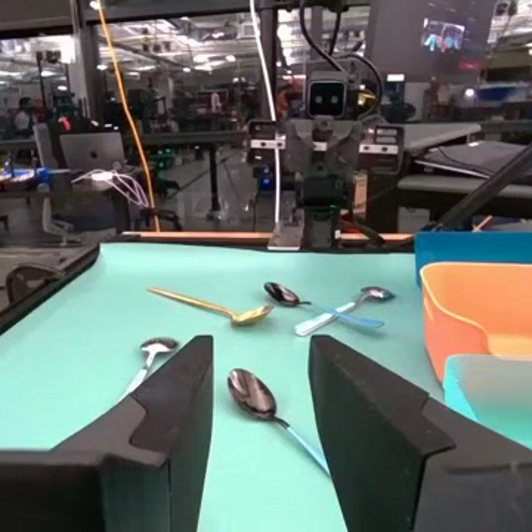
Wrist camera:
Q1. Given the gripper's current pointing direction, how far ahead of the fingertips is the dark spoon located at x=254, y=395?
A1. 240 millimeters.

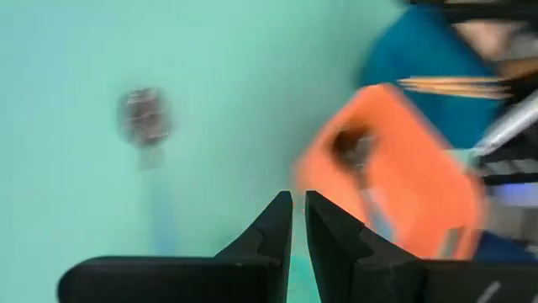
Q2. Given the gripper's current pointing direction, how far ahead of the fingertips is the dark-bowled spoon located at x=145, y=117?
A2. 175 millimeters.

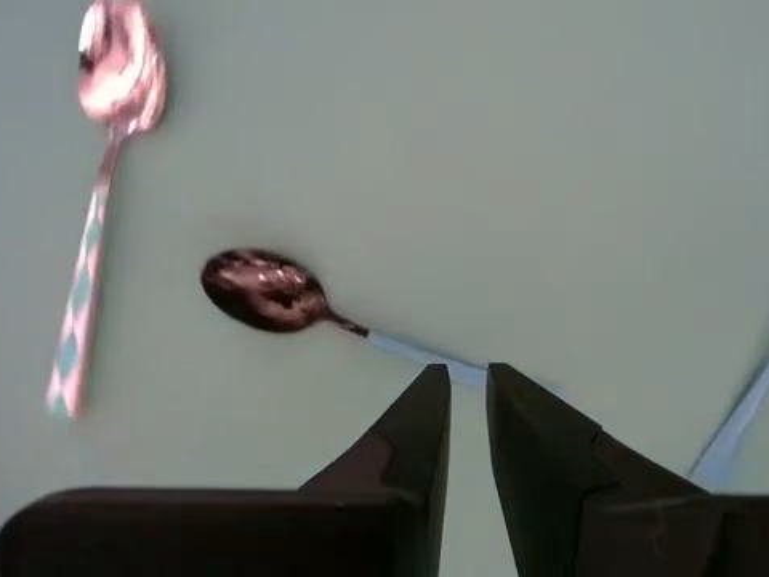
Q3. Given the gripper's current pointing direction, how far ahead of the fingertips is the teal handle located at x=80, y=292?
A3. 132 millimeters.

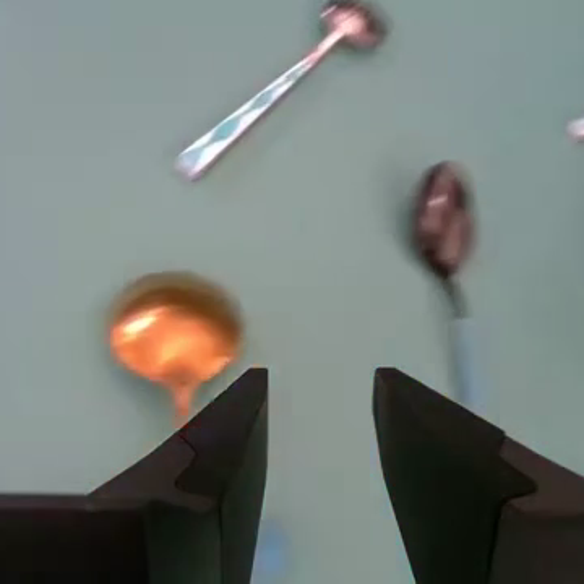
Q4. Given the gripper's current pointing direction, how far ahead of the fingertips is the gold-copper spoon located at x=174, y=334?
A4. 95 millimeters.

